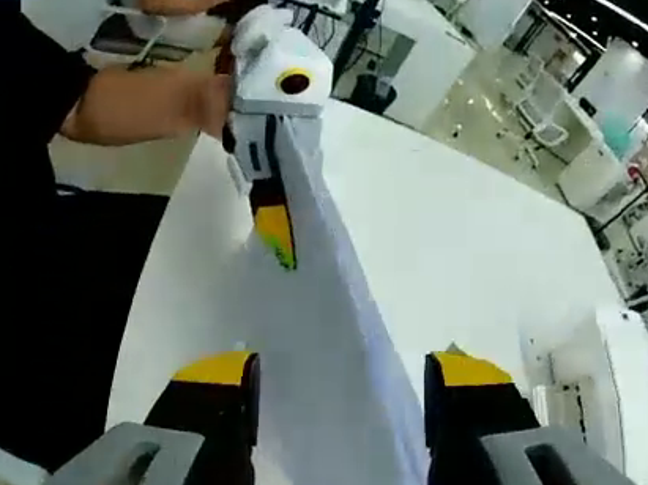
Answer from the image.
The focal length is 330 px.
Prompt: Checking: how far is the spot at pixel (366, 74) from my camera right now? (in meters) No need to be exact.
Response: around 1.93 meters

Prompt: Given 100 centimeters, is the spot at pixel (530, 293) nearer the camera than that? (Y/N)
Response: Y

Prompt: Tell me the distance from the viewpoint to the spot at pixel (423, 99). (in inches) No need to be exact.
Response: around 79 inches

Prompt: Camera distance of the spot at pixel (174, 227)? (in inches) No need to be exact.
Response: around 14 inches

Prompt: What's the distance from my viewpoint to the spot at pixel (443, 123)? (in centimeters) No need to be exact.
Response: around 263 centimeters

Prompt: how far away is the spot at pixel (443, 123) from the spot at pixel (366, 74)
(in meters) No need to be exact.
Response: around 1.04 meters

